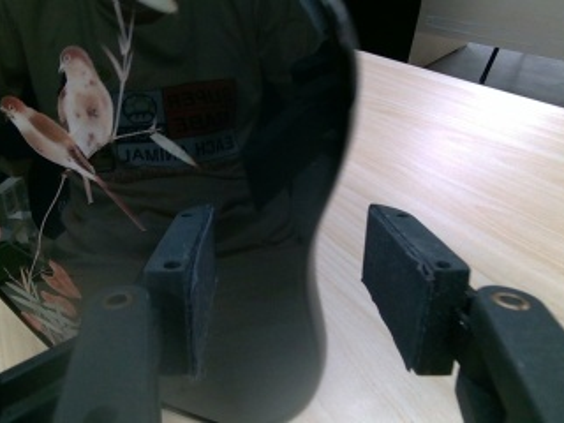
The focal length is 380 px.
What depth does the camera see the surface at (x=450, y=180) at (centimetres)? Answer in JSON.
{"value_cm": 32.9}
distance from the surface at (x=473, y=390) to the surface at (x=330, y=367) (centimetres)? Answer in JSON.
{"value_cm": 16.5}
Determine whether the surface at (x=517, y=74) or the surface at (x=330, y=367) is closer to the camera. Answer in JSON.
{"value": "surface at (x=330, y=367)"}
